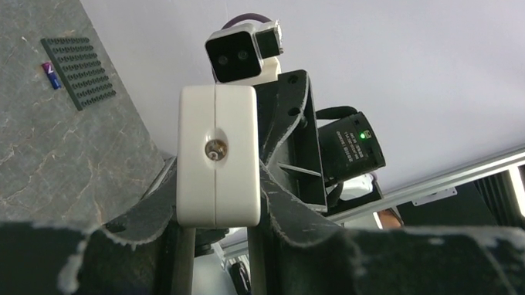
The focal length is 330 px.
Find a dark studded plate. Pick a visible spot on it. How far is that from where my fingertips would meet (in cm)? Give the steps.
Where the fingertips would meet: at (221, 163), depth: about 14.9 cm
Dark studded plate: at (70, 50), depth: about 58.0 cm
Forward = object depth - fingertip depth = 58.0 - 14.9 = 43.1 cm
Right of the fingertips: about -27.1 cm
Down from the fingertips: about -14.1 cm
Distance = sqrt(forward^2 + right^2 + down^2) = sqrt(43.1^2 + (-27.1)^2 + (-14.1)^2) = 52.8 cm
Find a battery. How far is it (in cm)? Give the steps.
Location: (49, 71)
Edge pixels: (45, 63), (58, 88)
Apparent span = sqrt((58 - 45)^2 + (88 - 63)^2) = 28 px
Real span: about 4.4 cm
Depth = focal length * real span / apparent span = 330 * 4.4 / 28 = 51.9 cm
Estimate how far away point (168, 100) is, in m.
0.81
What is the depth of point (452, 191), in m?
0.86
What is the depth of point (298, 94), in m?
0.23
